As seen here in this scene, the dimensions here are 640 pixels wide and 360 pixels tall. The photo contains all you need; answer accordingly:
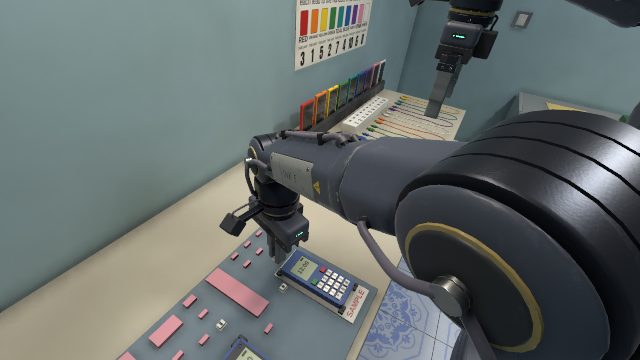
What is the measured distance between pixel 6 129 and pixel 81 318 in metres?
0.320

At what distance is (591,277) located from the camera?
8.2cm

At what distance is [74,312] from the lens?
48.0cm

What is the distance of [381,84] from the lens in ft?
4.794

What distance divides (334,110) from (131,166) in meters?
0.741

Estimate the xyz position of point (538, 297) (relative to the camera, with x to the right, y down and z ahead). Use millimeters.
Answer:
(70, 38, 89)

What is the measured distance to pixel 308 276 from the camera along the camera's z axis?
54.2 centimetres

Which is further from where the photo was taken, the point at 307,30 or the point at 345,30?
the point at 345,30

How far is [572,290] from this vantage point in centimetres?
8.2

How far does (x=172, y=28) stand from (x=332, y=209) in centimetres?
53.9

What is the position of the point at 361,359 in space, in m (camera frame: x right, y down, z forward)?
(0.182, 0.788, 1.217)

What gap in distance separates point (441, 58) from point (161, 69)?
20.35 inches

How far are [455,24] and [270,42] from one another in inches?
21.87

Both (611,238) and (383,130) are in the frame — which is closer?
(611,238)

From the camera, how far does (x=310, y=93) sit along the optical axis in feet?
3.581

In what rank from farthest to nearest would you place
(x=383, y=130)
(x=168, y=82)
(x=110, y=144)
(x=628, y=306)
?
1. (x=383, y=130)
2. (x=168, y=82)
3. (x=110, y=144)
4. (x=628, y=306)

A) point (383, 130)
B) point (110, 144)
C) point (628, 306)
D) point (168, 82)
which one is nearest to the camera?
point (628, 306)

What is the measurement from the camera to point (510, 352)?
11.1cm

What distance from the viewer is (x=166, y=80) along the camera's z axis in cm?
57.1

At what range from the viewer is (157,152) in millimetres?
615

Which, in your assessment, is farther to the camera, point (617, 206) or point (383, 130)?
point (383, 130)

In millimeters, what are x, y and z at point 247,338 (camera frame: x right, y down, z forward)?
(-121, 264, 463)

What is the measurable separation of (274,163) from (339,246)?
0.382m
